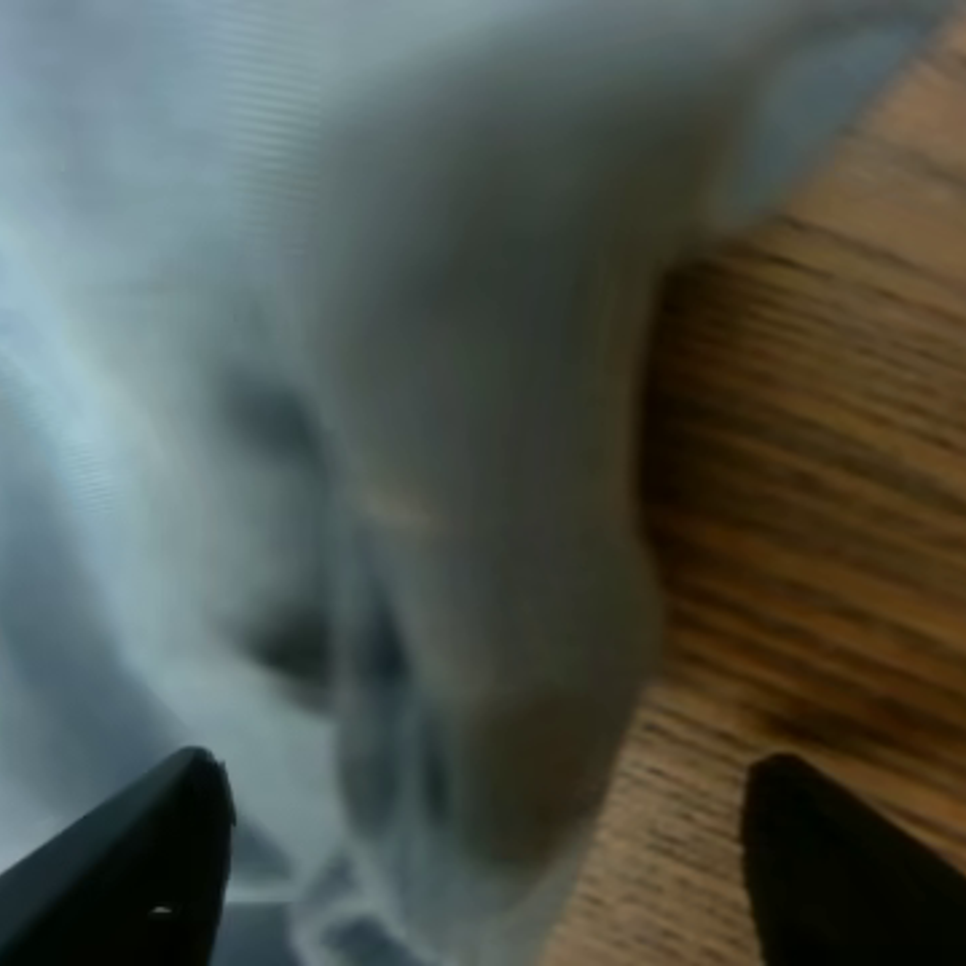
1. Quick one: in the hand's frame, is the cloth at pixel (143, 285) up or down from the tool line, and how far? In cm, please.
up by 4.9 cm
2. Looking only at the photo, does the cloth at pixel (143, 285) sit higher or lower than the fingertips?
higher
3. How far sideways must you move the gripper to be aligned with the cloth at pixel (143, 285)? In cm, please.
left by 4.0 cm
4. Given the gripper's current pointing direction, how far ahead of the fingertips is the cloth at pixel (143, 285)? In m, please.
0.031 m
